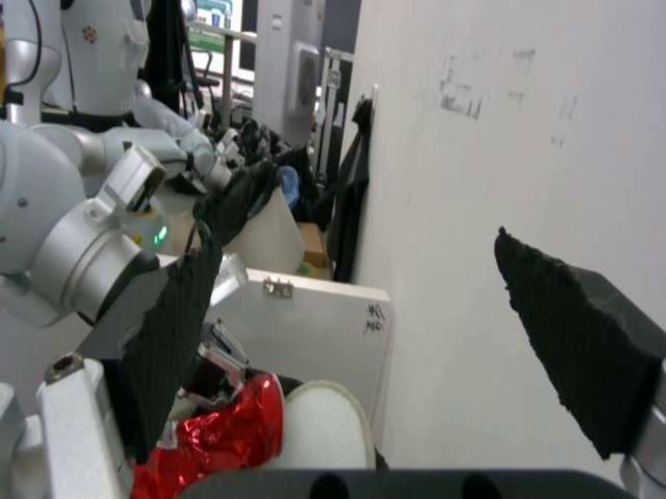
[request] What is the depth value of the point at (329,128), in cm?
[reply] ~219.9 cm
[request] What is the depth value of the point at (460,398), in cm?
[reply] ~29.9 cm
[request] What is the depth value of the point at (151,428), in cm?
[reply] ~8.1 cm
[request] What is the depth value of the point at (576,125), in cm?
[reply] ~19.3 cm
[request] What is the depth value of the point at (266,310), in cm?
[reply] ~51.1 cm
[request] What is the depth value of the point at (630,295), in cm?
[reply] ~15.3 cm
